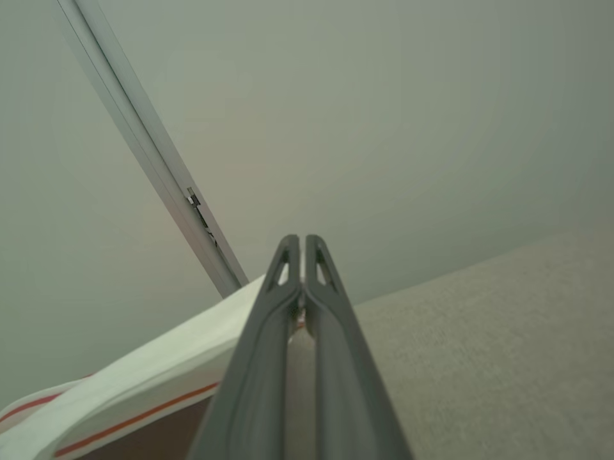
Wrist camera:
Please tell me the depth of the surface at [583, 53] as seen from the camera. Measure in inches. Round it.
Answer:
Approx. 18in
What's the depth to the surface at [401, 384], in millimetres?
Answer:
Approx. 217mm
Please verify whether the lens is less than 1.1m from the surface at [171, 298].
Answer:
Yes
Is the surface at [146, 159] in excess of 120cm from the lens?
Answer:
No
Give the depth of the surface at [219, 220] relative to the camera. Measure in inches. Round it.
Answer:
Approx. 22in
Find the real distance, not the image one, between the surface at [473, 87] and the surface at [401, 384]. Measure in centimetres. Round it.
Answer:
Approx. 46cm
